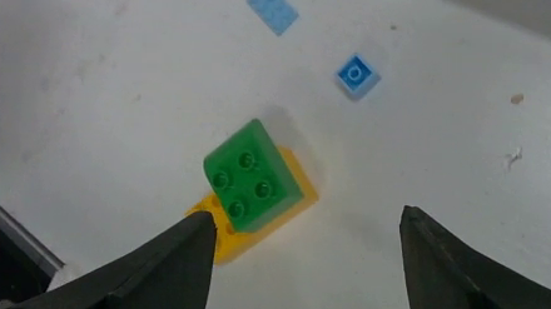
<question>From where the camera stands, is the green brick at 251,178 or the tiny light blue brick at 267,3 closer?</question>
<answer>green brick</answer>
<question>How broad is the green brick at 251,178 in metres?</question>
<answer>0.034</answer>
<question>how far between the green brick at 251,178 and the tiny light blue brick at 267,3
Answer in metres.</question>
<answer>0.109</answer>
